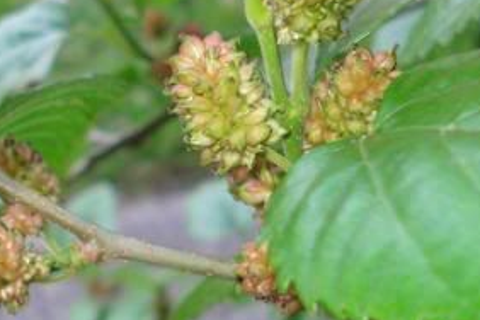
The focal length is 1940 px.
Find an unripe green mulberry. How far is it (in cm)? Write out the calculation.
Position in the image: (222, 104)
Edge pixels: (188, 36), (252, 167)
Size in the image = sqrt((252 - 188)^2 + (167 - 36)^2) = 146 px
Physical size: about 2.1 cm
Distance = focal length * physical size / size in the image = 1940 * 2.1 / 146 = 27.9 cm
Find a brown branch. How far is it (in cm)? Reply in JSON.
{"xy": [51, 210], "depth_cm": 29.1}
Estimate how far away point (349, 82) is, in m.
0.271
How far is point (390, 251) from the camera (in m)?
0.245
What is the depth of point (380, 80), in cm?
27.2
